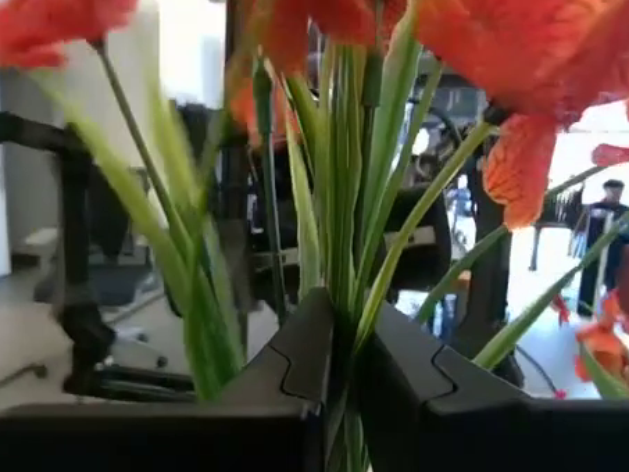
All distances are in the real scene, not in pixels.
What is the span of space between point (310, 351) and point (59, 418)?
0.04 metres

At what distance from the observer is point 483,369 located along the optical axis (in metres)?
0.07

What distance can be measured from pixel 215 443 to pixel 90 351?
2.556 feet

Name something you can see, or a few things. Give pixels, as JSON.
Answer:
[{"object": "blossoms", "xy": [531, 59]}]

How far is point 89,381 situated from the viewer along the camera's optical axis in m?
0.71

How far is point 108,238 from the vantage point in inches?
104.37

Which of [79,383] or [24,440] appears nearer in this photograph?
[24,440]

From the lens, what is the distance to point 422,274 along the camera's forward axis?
298 mm

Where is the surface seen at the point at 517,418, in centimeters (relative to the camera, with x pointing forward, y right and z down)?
(4.0, 1.8, 1.6)

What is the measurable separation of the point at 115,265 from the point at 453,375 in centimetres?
287.9

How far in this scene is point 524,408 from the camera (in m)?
0.04

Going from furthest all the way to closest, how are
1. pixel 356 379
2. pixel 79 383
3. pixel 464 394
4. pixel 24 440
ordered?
pixel 79 383, pixel 356 379, pixel 464 394, pixel 24 440

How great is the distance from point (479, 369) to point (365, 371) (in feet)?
0.09

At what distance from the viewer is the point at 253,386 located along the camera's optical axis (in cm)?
6.1

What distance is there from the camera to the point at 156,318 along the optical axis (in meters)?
3.18

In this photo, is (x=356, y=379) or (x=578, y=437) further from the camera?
(x=356, y=379)

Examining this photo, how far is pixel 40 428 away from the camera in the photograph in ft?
0.11

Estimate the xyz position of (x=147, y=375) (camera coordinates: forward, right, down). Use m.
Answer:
(0.758, -0.282, 0.236)
